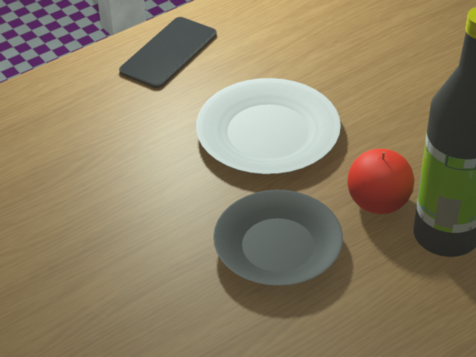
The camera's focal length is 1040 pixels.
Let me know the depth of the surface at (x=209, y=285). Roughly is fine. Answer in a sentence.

In this image, the depth of the surface at (x=209, y=285) is roughly 115 cm.

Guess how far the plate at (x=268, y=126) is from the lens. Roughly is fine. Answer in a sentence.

The distance between the camera and the plate at (x=268, y=126) comes out to 133 cm.

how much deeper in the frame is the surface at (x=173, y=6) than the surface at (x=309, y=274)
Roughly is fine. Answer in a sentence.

The front-to-back separation from the surface at (x=309, y=274) back to the surface at (x=173, y=6) is 178 cm.

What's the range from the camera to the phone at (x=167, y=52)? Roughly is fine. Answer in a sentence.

From where the picture was taken, the phone at (x=167, y=52) is about 144 cm away.

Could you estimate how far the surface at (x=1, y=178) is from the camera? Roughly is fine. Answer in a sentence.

By my estimate, the surface at (x=1, y=178) is 128 cm from the camera.

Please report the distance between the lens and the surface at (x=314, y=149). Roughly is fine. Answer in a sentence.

The surface at (x=314, y=149) has a depth from the camera of 128 cm.

